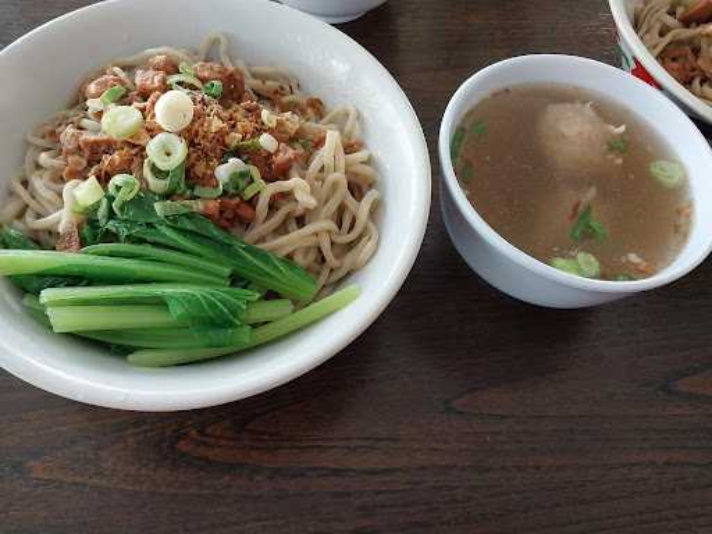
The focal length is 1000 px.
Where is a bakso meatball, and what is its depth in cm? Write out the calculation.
Position in the image: (575, 141)
Endpoints: (552, 104), (594, 173)
Apparent span = sqrt((594 - 552)^2 + (173 - 104)^2) = 81 px
Physical span: about 3.5 cm
Depth = focal length * physical span / apparent span = 1000 * 3.5 / 81 = 43.2 cm
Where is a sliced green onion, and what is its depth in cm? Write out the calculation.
Position in the image: (177, 207)
Endpoints: (155, 207), (202, 206)
Apparent span = sqrt((202 - 155)^2 + (207 - 206)^2) = 47 px
Physical span: about 1.8 cm
Depth = focal length * physical span / apparent span = 1000 * 1.8 / 47 = 38.3 cm
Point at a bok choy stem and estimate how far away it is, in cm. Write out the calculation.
Position in the image: (256, 333)
Endpoints: (131, 363), (356, 296)
Apparent span = sqrt((356 - 131)^2 + (363 - 296)^2) = 235 px
Physical span: about 9.1 cm
Depth = focal length * physical span / apparent span = 1000 * 9.1 / 235 = 38.7 cm
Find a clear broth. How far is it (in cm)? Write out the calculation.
Position in the image: (570, 180)
Endpoints: (462, 121), (684, 241)
Apparent span = sqrt((684 - 462)^2 + (241 - 121)^2) = 252 px
Physical span: about 10.8 cm
Depth = focal length * physical span / apparent span = 1000 * 10.8 / 252 = 42.9 cm
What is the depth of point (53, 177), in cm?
41.8
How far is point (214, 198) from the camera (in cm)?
39.9
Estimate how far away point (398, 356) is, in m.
0.407
